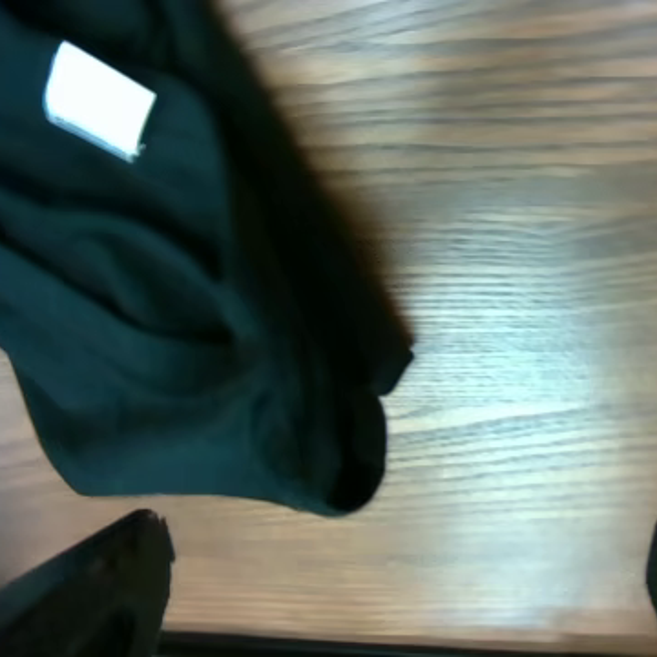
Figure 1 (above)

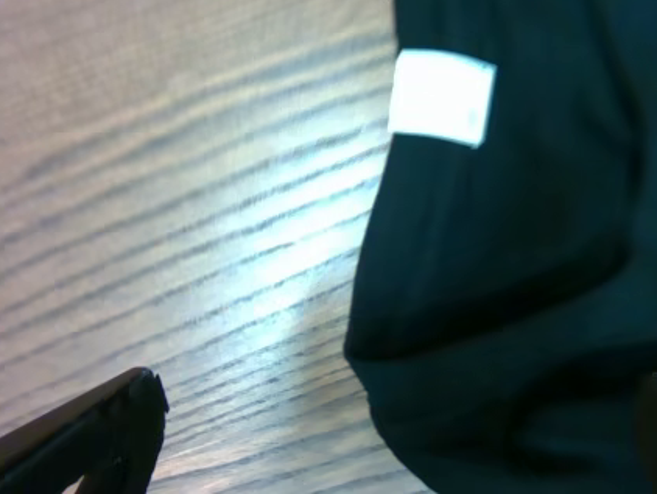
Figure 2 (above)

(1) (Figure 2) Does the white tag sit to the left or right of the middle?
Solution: right
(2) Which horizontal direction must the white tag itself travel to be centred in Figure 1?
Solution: right
